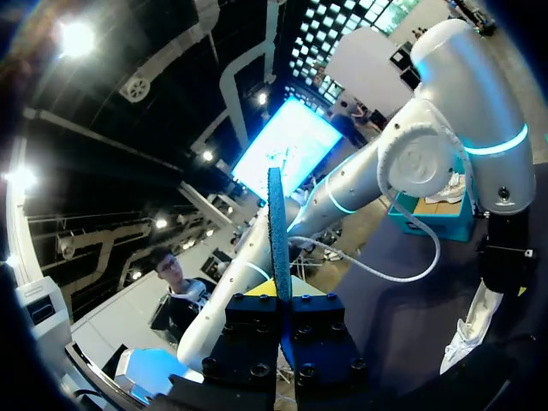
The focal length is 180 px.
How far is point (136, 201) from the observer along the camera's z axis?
418.3 centimetres

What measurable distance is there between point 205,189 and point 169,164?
202.9cm

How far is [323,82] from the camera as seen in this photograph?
524.2cm

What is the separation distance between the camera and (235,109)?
17.424 ft

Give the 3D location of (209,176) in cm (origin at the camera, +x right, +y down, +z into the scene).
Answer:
(-302.3, -133.3, 658.6)

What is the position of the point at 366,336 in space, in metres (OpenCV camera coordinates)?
(0.303, 0.470, 0.505)

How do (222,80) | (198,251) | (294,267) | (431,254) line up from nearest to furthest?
(431,254)
(294,267)
(222,80)
(198,251)

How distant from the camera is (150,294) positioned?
107.07 inches

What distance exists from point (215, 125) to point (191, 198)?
2.682m

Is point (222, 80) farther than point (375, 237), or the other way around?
point (222, 80)

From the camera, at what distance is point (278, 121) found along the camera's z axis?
62.84 inches

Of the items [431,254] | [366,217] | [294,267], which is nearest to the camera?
[431,254]

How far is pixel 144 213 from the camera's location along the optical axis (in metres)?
4.648

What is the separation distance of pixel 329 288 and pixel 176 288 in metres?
1.898

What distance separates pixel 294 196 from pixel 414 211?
210.0 cm

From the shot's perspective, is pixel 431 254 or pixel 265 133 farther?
pixel 265 133

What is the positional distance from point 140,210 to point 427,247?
6689mm

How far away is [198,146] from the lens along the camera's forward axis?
526.1 centimetres

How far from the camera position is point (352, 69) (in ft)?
13.361

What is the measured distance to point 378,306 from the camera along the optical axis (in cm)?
57.5

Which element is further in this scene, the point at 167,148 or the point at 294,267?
the point at 167,148

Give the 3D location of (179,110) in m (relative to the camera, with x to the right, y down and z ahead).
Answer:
(-2.885, -2.700, 3.708)

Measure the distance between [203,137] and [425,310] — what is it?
6.383 meters
